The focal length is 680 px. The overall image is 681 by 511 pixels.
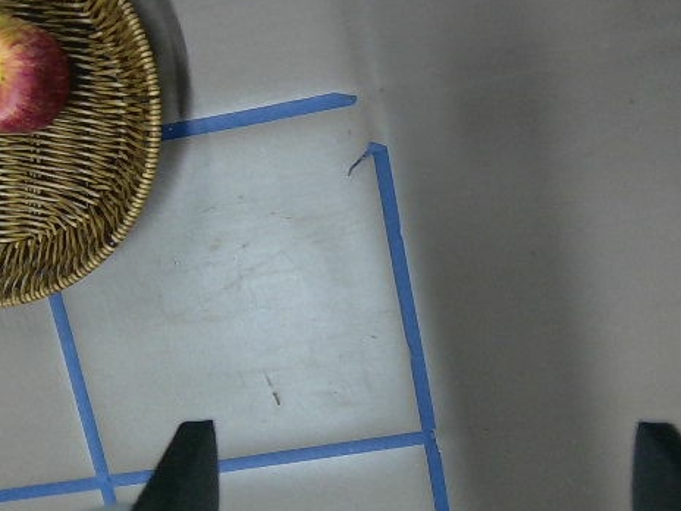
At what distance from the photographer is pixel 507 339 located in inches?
17.74

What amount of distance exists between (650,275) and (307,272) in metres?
0.22

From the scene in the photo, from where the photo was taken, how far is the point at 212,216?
1.459 feet

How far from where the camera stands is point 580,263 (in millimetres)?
436

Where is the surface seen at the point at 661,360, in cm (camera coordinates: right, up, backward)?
(21.1, -6.9, -44.7)

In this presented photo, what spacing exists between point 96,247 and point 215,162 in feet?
0.30

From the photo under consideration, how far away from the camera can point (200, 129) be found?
43.2cm

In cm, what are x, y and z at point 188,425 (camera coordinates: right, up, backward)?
(-3.2, -3.6, -14.7)

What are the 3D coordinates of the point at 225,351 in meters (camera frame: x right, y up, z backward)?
(-0.078, -0.065, -0.466)

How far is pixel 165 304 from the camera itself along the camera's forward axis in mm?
461

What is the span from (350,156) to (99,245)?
16.7 centimetres

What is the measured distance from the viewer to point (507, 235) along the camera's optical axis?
43.5 centimetres

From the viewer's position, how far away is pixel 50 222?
0.45m

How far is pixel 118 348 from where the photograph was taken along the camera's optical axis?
0.47m

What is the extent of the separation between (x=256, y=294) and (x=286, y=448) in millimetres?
112

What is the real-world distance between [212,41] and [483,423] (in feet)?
1.01

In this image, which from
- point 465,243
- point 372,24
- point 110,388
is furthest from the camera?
point 110,388

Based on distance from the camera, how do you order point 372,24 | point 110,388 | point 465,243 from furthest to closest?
point 110,388 > point 465,243 > point 372,24

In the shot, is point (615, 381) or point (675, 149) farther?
point (615, 381)

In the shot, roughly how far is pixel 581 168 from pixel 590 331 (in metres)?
0.11

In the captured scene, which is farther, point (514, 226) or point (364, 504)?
point (364, 504)

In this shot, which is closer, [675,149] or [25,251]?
[675,149]

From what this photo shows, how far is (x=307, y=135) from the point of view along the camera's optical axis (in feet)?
1.41
